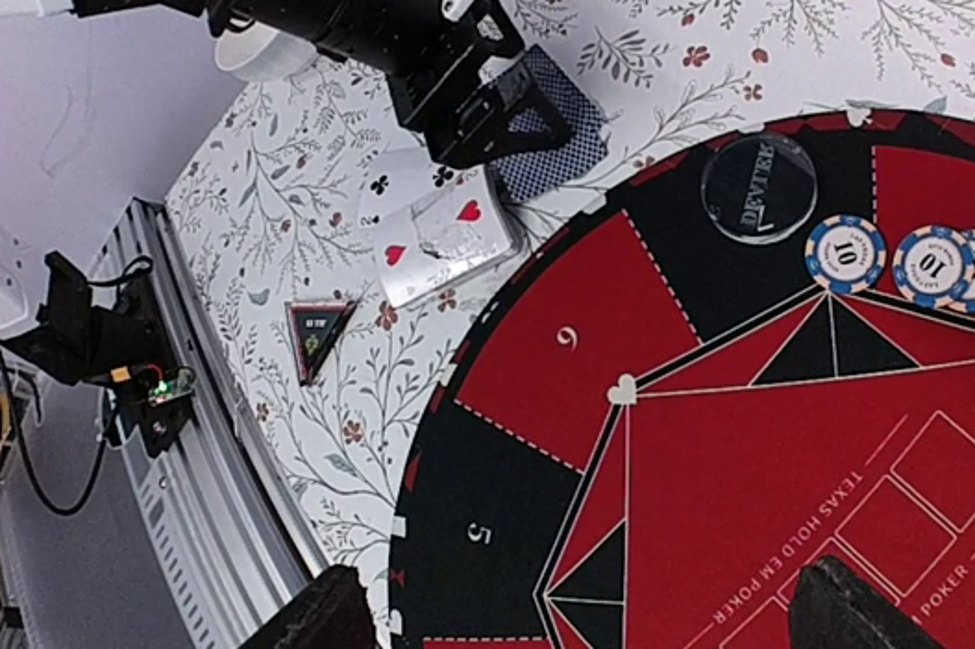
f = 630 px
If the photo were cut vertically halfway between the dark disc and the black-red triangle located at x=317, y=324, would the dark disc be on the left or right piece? right
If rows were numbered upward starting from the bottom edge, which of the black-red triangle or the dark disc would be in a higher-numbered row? the dark disc
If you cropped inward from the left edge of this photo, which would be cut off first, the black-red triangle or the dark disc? the black-red triangle
